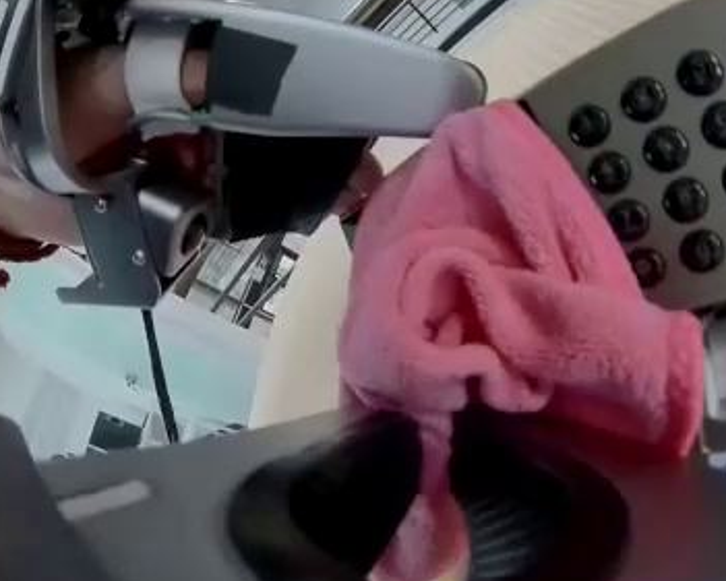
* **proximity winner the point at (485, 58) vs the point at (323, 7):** point at (485, 58)
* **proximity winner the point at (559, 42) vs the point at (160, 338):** point at (559, 42)
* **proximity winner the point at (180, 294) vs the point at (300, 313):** point at (300, 313)
